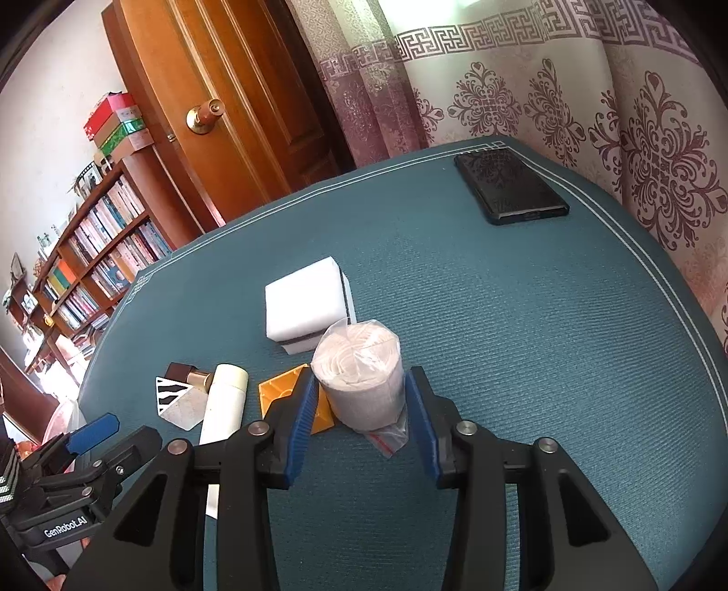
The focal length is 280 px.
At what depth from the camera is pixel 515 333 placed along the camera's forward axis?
13.5 cm

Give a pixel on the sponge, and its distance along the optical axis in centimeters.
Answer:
[307,302], 16.2 centimeters

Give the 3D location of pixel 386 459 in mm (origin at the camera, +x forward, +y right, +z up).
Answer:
(116, 13, -73)

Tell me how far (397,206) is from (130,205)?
126.9 cm

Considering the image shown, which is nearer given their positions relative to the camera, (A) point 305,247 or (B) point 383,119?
(A) point 305,247

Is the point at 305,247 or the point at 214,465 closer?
the point at 214,465

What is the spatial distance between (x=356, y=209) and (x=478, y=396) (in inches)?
9.21

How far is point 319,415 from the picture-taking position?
0.413 ft

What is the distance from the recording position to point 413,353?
5.91 inches

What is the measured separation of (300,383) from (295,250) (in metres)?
0.20

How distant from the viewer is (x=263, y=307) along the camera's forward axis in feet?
0.75

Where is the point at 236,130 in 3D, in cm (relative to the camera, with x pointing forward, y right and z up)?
(51.5, -28.6, 40.3)

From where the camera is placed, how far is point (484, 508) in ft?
0.14

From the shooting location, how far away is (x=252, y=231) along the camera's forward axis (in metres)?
0.36

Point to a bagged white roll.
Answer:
[361, 379]

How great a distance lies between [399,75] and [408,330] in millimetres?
475

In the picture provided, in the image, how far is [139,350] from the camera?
269 millimetres

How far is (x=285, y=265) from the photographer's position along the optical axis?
261mm

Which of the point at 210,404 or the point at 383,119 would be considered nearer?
the point at 210,404
